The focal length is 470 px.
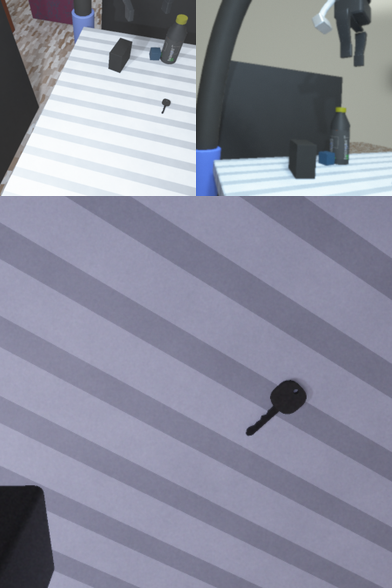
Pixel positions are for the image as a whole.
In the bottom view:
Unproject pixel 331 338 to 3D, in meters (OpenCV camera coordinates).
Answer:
(0.096, -0.038, 0.336)

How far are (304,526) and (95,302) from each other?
25.2 cm

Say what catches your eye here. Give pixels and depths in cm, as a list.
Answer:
- key [281,402]: 35.0 cm

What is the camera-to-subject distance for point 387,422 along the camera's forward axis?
1.197ft

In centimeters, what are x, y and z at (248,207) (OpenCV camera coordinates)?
(3.3, -11.6, 29.9)

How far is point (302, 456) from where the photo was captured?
0.374 meters

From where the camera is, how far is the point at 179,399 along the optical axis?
350 mm

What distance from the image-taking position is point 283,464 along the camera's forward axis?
376mm

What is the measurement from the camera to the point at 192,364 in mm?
339

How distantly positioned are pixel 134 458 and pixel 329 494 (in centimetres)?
16.3

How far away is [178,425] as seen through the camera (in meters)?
0.358

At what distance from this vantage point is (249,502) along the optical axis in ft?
1.278

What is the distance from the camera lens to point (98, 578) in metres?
0.416
